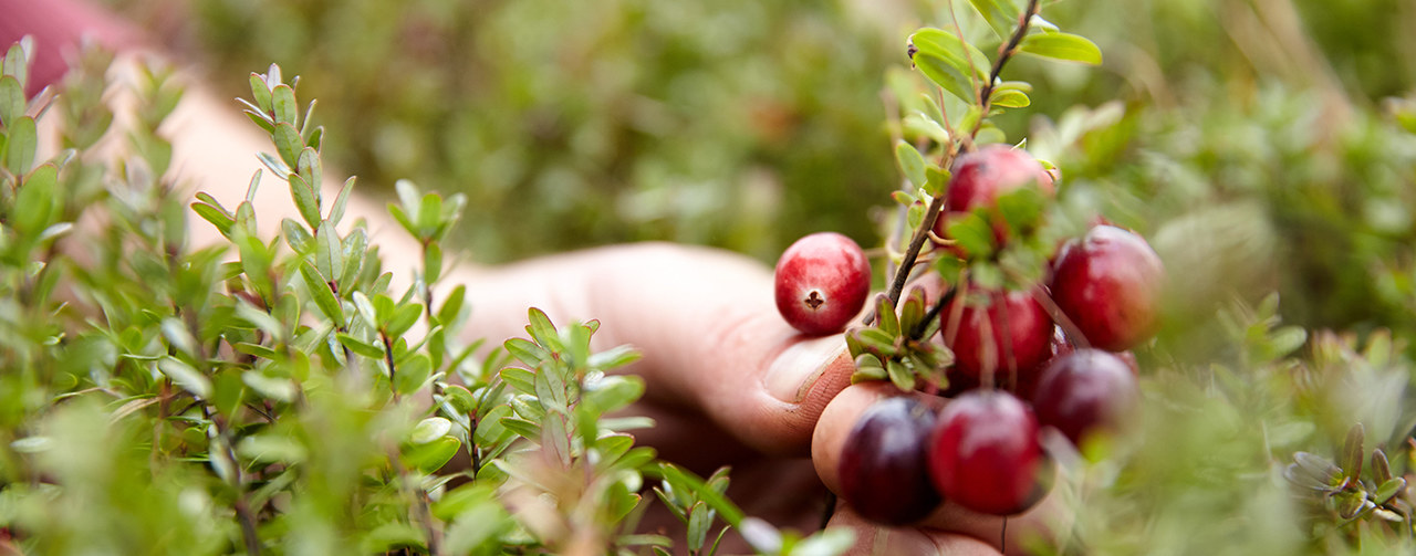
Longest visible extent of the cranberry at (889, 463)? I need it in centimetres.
The maximum extent of the cranberry at (889, 463) is roughly 1.7 cm.
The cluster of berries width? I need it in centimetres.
Width-wise, the cluster of berries comes in at 4.2 cm.
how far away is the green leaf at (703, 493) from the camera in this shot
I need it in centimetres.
In camera coordinates, the green leaf at (703, 493) has a depth of 12.2 cm.
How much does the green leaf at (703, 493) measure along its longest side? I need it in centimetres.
From one end to the other, the green leaf at (703, 493) is roughly 1.3 cm.
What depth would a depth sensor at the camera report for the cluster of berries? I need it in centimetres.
The z-distance from the camera to the cluster of berries is 11.5 cm.
